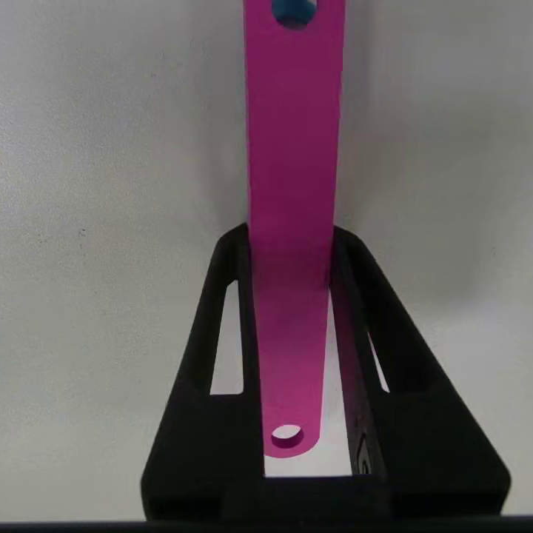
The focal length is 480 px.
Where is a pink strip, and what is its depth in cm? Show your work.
Position in the image: (294, 186)
Opposite edges: (249, 229), (333, 229)
Size in the image = 333 - 249 = 84 px
Real size ≈ 1.9 cm
Distance from the camera = focal length × real size / size in the image = 480 × 1.9 / 84 = 10.9 cm
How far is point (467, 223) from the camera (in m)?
0.121
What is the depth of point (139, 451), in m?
0.160
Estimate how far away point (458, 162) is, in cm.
11.4
